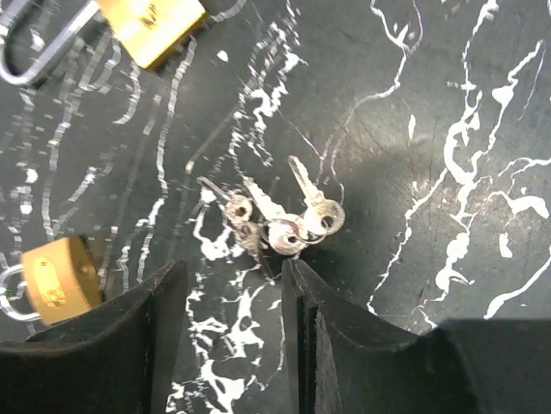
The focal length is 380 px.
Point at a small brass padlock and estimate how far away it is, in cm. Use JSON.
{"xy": [61, 277], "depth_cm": 22.3}
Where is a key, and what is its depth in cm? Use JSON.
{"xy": [325, 215], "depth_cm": 19.2}
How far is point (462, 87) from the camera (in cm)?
17.0
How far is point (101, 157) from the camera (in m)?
0.228
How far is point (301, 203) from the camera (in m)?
0.196
